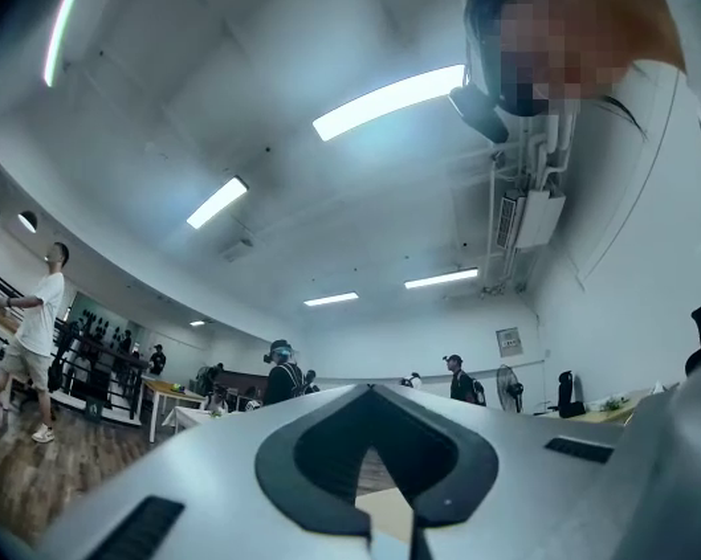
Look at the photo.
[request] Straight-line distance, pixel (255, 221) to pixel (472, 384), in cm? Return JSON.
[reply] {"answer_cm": 428.9}
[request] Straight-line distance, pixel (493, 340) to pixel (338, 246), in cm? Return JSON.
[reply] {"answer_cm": 363.5}
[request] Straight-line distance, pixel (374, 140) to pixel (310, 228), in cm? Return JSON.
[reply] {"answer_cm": 167.9}
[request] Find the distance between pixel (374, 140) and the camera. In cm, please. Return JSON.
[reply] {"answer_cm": 212.5}
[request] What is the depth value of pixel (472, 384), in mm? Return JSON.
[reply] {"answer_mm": 2256}
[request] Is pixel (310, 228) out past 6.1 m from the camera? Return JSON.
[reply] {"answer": false}
